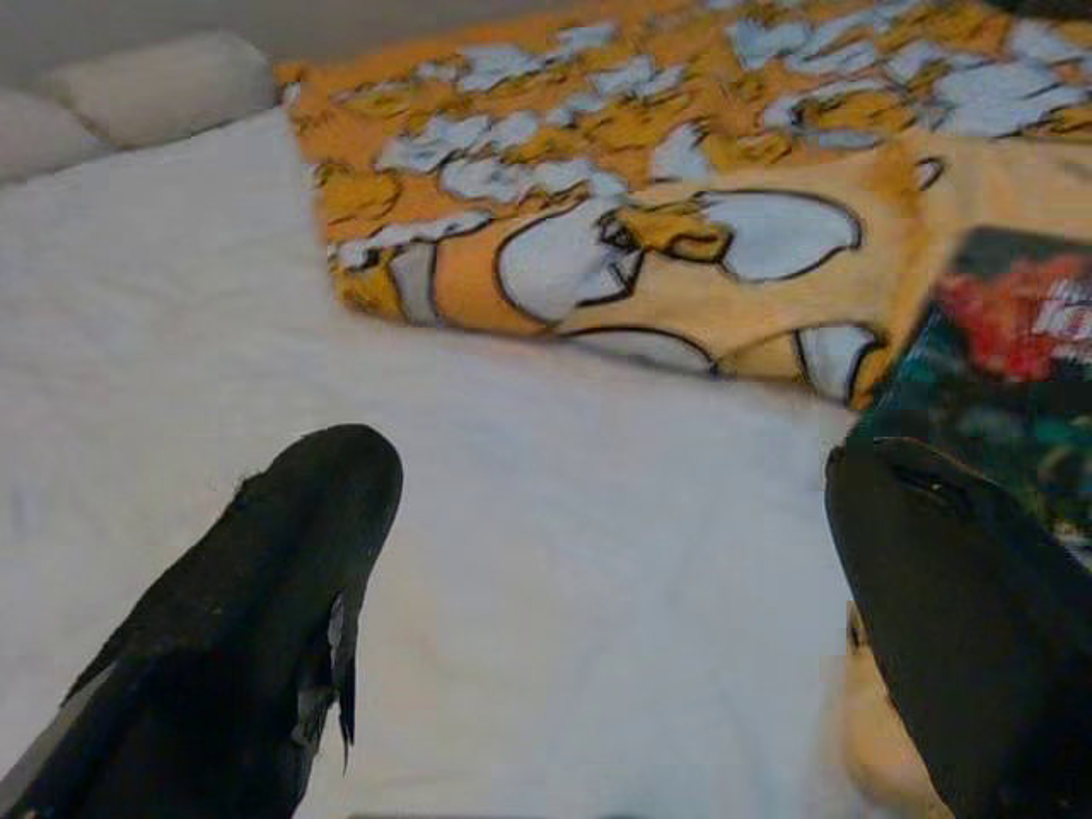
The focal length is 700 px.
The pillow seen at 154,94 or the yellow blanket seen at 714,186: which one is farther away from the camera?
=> pillow
